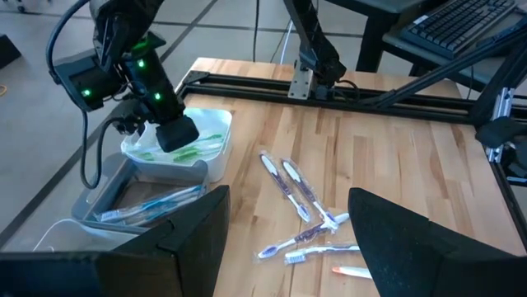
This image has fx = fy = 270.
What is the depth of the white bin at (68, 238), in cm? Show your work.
Real size: about 12.6 cm
Edges: (44, 235), (134, 235)
Size in the image = 134 - 44 = 90 px
Depth = focal length * real size / size in the image = 270 * 12.6 / 90 = 37.8 cm
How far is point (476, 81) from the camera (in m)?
0.647
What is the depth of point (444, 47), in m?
0.673
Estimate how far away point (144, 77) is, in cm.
38.4
